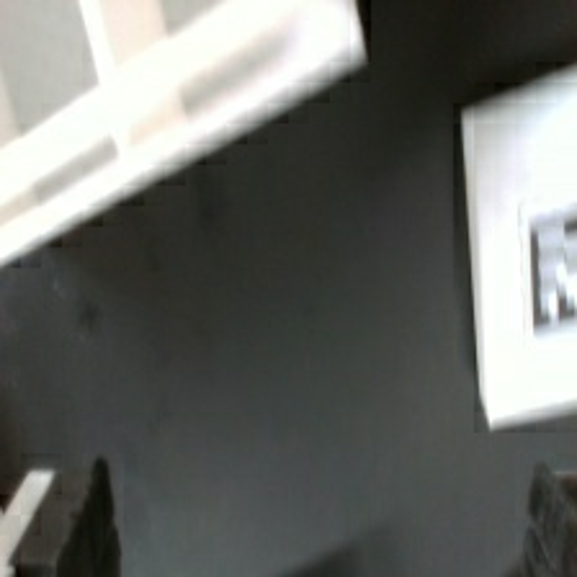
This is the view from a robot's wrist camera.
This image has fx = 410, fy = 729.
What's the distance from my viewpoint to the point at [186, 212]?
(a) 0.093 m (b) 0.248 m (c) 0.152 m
(c)
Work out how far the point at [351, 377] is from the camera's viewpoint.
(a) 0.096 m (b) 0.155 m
(b)
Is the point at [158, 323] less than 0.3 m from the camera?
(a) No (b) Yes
(b)
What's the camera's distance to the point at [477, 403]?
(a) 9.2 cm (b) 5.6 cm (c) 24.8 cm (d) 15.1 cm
(d)
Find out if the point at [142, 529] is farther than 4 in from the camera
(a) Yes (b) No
(a)
